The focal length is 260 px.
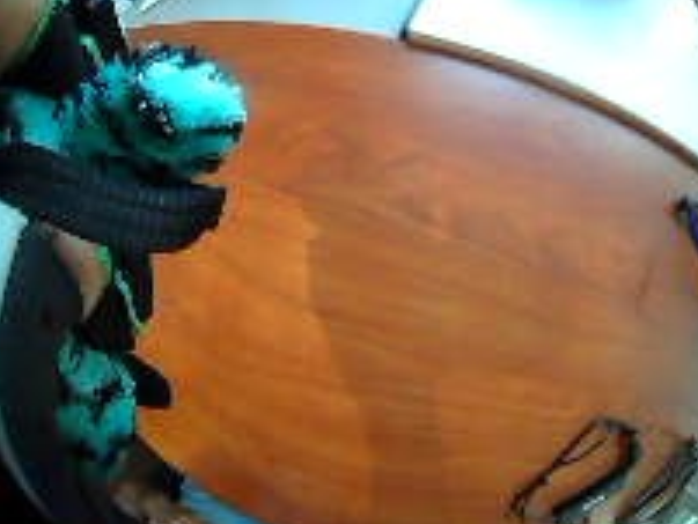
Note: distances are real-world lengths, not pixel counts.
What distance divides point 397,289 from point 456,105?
0.17m

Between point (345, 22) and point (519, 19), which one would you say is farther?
point (345, 22)

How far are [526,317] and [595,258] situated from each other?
0.280 ft

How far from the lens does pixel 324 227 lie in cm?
22.2

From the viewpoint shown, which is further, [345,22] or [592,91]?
[345,22]

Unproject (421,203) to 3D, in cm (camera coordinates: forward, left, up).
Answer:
(20.2, -5.9, 4.7)

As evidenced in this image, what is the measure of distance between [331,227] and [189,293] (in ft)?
0.55

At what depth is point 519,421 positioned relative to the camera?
196 millimetres

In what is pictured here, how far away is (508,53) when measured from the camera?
165 mm

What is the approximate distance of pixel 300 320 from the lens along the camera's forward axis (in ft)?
0.76

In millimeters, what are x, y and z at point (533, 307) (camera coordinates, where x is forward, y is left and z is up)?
(188, -149, -45)

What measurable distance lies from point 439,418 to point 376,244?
0.16 m

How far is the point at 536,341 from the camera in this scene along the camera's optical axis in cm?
18.9

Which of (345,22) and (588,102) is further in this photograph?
(345,22)

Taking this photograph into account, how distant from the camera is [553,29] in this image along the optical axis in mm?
144

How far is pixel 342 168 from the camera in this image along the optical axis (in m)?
0.21

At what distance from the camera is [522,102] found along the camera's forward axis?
0.570ft

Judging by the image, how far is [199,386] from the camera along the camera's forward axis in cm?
26.6

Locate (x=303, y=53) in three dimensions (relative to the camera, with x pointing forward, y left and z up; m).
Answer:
(0.216, 0.056, 0.210)

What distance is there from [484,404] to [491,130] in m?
0.24

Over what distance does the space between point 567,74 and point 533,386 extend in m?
0.30
